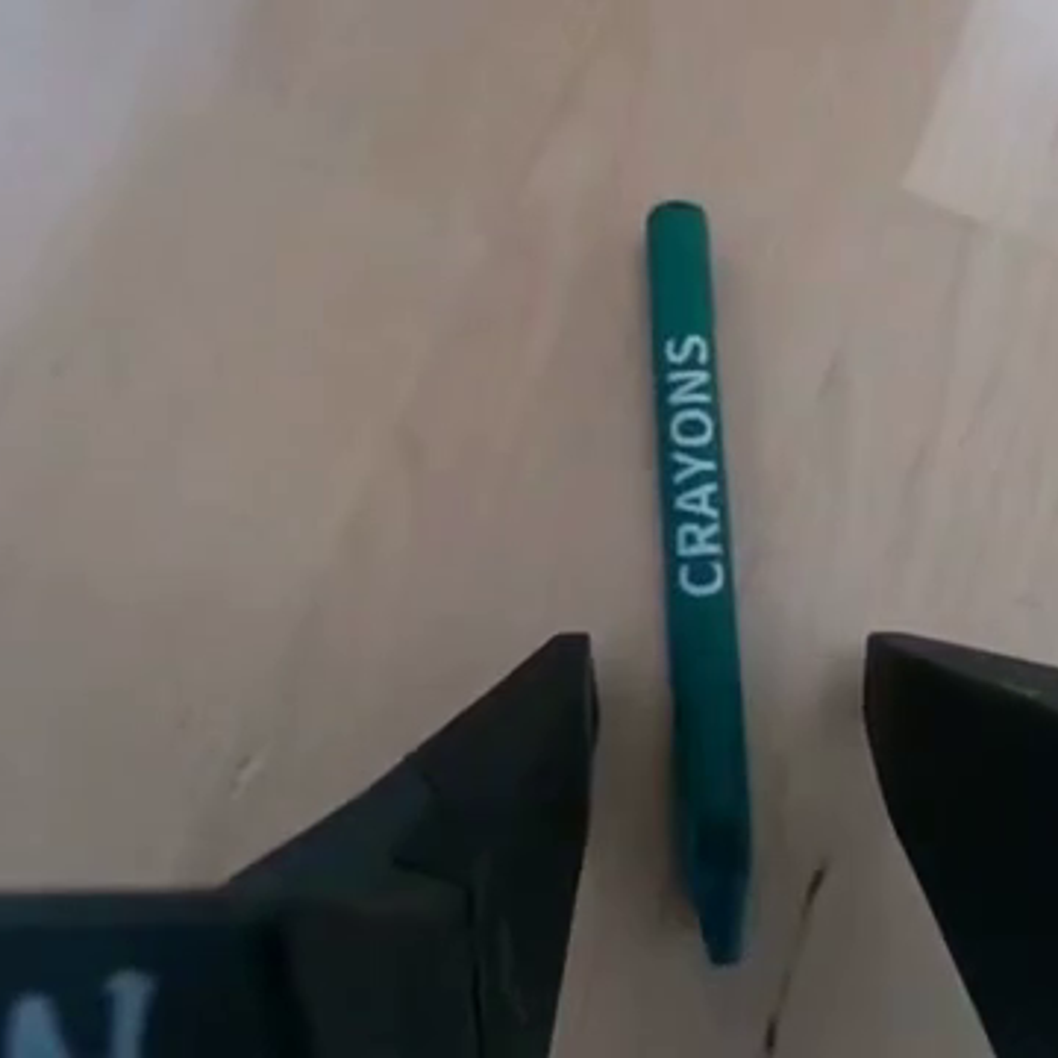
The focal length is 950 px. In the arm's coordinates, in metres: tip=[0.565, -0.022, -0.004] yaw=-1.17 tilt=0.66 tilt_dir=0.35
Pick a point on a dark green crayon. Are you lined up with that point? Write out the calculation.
Dark green crayon: pixel (697, 530)
Where the gripper would land, going straight down: (745, 683)
Gap right in the image ≈ -0.006 m
Gap up in the image ≈ 0.018 m
Image right, in the arm's axes = (cos(yaw), sin(yaw)) = (cos(-1.17), sin(-1.17)) = (0.390, -0.921)
Image up, in the arm's axes = (-sin(yaw), cos(yaw)) = (0.921, 0.390)
Move = gap right × image right + gap up × image up = -0.006 × (0.390, -0.921) + 0.018 × (0.921, 0.390) = (0.014, 0.013) m
Target = tip + move = (0.565, -0.022) + (0.014, 0.013) = (0.579, -0.009) m
Length of the move = √(0.014² + 0.013²) = 0.019 m
Lined up (within 0.02 m)? 0.019 < 0.02, so yes
